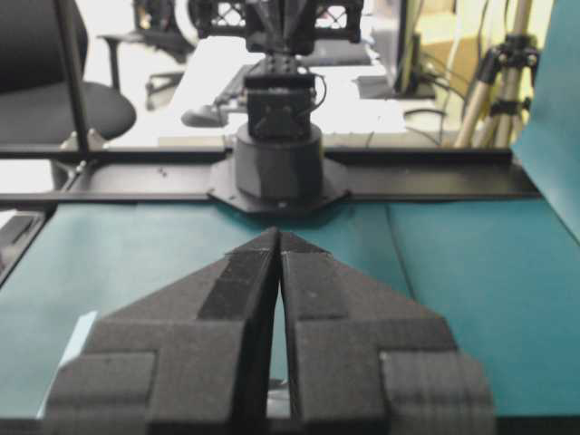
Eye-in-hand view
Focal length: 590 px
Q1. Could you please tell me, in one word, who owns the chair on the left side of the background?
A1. Unknown

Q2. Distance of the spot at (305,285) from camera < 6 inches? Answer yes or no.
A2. yes

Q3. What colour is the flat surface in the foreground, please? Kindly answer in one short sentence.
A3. The flat surface is teal.

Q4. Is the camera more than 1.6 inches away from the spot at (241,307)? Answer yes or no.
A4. yes

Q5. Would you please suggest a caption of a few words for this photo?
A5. Robot gripper above a workbench

